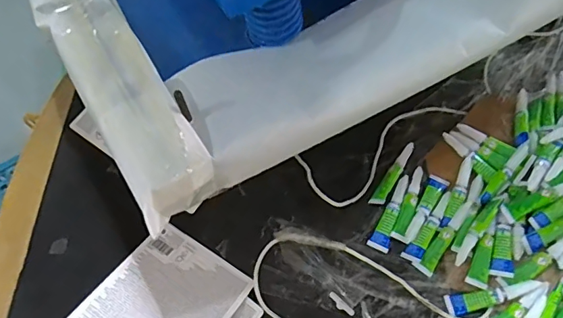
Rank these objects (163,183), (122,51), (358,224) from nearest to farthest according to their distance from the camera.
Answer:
(163,183)
(122,51)
(358,224)

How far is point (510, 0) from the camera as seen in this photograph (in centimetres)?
39.0

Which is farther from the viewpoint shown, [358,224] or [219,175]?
[358,224]

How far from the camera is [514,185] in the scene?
18.78 inches

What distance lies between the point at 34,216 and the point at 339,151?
337 millimetres

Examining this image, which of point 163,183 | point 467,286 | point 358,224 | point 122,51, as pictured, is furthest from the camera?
point 358,224

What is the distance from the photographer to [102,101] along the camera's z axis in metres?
0.376

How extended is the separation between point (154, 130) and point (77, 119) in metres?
0.210

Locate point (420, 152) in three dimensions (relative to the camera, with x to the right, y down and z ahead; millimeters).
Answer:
(148, -7, 510)

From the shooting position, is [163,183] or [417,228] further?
[417,228]

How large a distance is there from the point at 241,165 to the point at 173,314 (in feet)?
0.546

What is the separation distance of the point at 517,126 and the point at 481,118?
3.7 centimetres

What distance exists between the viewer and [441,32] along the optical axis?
38.6 centimetres

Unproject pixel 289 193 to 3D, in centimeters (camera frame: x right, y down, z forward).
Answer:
(0.8, 3.6, 50.3)

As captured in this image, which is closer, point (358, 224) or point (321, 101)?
point (321, 101)

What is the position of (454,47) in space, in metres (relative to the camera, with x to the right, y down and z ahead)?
(0.140, -0.090, 0.388)

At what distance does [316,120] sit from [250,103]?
0.053 meters

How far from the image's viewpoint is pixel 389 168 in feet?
1.642

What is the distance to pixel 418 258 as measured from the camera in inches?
17.97

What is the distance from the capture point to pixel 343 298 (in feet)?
1.471

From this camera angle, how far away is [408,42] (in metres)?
0.383

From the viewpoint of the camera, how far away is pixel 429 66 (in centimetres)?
38.6

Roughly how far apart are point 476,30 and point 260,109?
7.46 inches
